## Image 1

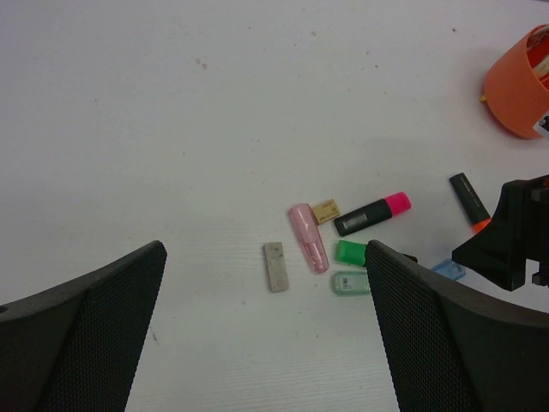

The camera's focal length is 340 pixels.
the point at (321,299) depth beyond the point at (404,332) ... 11.0 inches
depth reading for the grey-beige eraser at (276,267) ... 14.9 inches
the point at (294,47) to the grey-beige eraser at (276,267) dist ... 12.7 inches
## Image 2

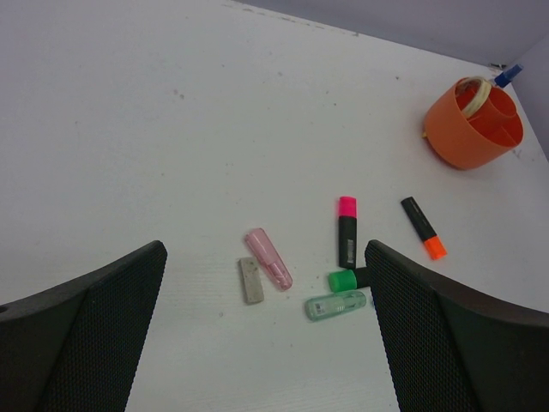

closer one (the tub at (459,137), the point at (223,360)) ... the point at (223,360)
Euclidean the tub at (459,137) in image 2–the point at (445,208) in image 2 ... 4.7 inches
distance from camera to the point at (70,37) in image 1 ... 16.5 inches
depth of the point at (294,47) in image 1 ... 19.2 inches
